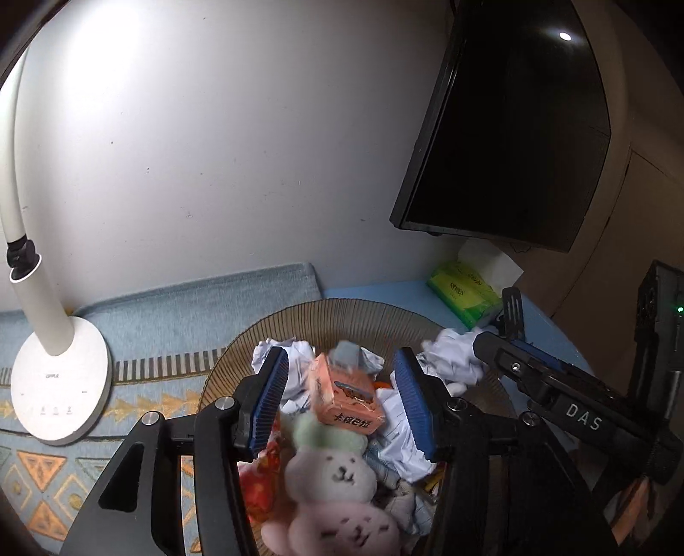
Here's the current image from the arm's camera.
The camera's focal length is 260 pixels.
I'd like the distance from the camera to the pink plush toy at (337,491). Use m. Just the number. 0.102
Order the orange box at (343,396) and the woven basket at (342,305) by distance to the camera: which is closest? orange box
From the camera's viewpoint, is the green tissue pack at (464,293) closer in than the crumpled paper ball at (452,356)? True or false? False.
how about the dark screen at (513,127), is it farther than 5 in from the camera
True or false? True.
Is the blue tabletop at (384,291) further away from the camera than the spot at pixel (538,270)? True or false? False.
